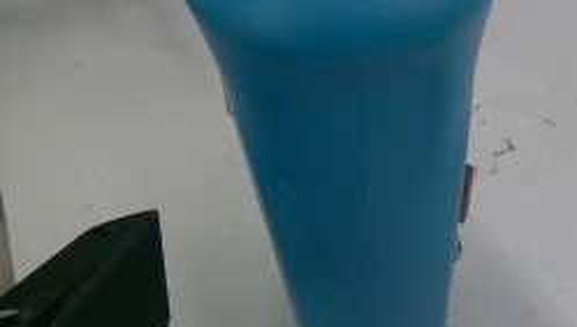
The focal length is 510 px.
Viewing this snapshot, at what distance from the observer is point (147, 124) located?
0.315 meters

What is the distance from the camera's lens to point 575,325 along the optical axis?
7.17 inches

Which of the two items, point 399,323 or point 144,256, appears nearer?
point 144,256

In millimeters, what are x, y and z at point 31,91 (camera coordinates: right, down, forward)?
(-170, -47, 361)

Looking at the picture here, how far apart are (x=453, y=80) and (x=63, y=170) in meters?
0.270

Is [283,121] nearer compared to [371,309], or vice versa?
[283,121]

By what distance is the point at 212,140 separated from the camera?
29.5 centimetres

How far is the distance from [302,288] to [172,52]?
0.295 m

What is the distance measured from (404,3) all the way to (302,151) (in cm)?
2.6

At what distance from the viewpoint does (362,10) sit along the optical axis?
0.063m

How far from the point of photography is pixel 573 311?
0.611 feet

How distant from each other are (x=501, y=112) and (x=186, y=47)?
0.723 ft

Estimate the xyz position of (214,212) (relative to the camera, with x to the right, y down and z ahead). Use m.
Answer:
(-0.036, 0.025, 0.255)

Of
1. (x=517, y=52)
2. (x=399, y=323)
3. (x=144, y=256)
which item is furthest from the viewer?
(x=517, y=52)

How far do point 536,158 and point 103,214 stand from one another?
0.224m

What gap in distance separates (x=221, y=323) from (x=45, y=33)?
0.309 meters

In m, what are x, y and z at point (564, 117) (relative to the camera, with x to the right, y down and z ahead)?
(0.153, -0.026, 0.267)

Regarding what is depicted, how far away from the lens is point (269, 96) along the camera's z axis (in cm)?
7.2

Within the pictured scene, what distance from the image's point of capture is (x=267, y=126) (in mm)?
77

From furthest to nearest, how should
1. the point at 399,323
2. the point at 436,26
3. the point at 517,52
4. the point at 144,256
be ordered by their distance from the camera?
the point at 517,52 > the point at 399,323 > the point at 144,256 > the point at 436,26

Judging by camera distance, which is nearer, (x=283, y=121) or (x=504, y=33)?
(x=283, y=121)

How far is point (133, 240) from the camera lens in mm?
86

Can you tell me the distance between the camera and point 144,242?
0.089m
